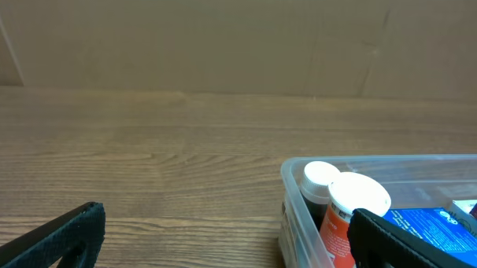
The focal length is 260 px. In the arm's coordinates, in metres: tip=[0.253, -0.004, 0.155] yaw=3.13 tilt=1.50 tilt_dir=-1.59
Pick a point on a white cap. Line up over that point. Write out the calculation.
White cap: at (322, 172)
Where the gripper would land: below the picture
Gap right in the picture ≈ 0.080 m
Gap up in the picture ≈ 0.092 m
Picture right, in the arm's axes = (cos(yaw), sin(yaw)) = (cos(3.13), sin(3.13)) = (-1.000, 0.012)
Picture up, in the arm's axes = (-sin(yaw), cos(yaw)) = (-0.012, -1.000)
Move = gap right * picture right + gap up * picture up = 0.080 * (-1.000, 0.012) + 0.092 * (-0.012, -1.000) = (-0.081, -0.091) m
Goal = tip + move = (0.253, -0.004) + (-0.081, -0.091) = (0.172, -0.095) m
Length of the move = sqrt((-0.081)^2 + (-0.091)^2) = 0.122 m
Lined up to begin with (within 0.02 m)? 0.122 >= 0.02, so no
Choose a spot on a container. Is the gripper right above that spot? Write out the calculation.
Container: at (427, 181)
Where the gripper would land: below the picture
Gap right in the picture ≈ 0.225 m
Gap up in the picture ≈ 0.144 m
Picture right, in the arm's axes = (cos(yaw), sin(yaw)) = (cos(3.13), sin(3.13)) = (-1.000, 0.012)
Picture up, in the arm's axes = (-sin(yaw), cos(yaw)) = (-0.012, -1.000)
Move = gap right * picture right + gap up * picture up = 0.225 * (-1.000, 0.012) + 0.144 * (-0.012, -1.000) = (-0.227, -0.141) m
Goal = tip + move = (0.253, -0.004) + (-0.227, -0.141) = (0.026, -0.145) m
Length of the move = sqrt((-0.227)^2 + (-0.141)^2) = 0.267 m
Lined up (within 0.02 m)? 0.267 >= 0.02, so no
